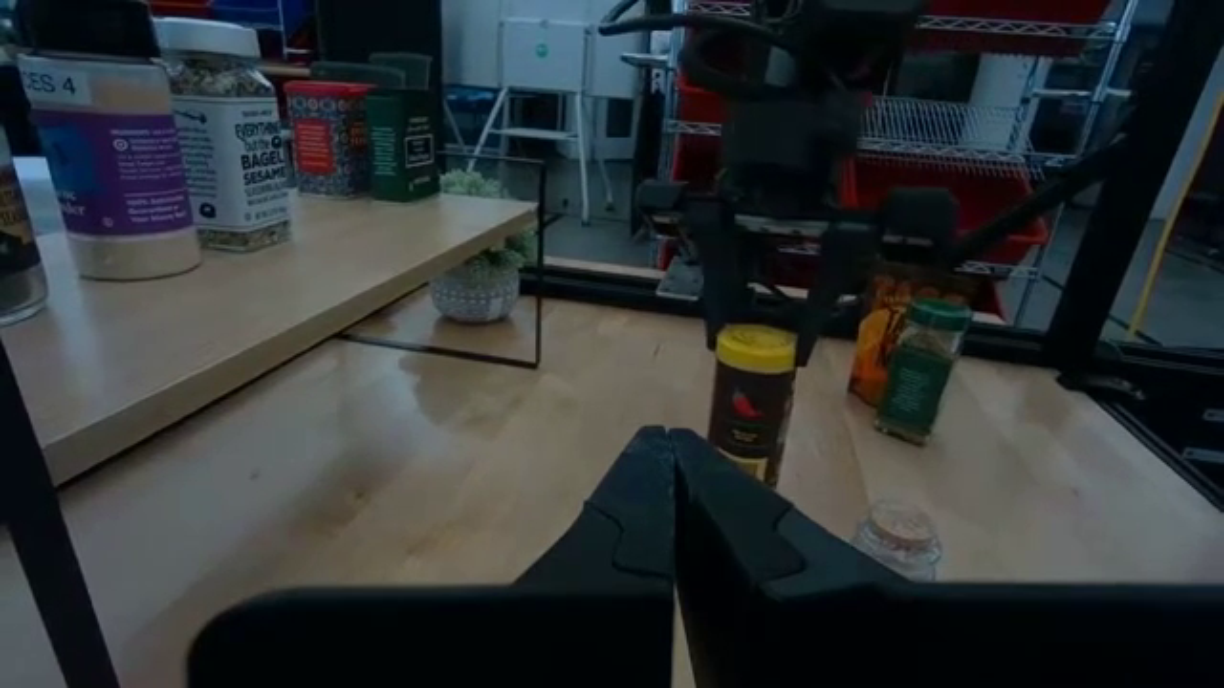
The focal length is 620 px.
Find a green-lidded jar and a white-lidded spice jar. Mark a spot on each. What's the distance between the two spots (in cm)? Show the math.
Green-lidded jar: at (924, 356), depth ≈ 46.3 cm
White-lidded spice jar: at (226, 117), depth ≈ 29.0 cm
Difference across the image ≈ 43.2 cm
Depth difference = 46.3 − 29.0 = 17.3 cm
Distance = √(difference across the image² + depth difference²) = √(43.2² + 17.3²) = 46.5 cm
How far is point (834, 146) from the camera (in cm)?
32.8
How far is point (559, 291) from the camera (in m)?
0.751
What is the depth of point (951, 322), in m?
0.455
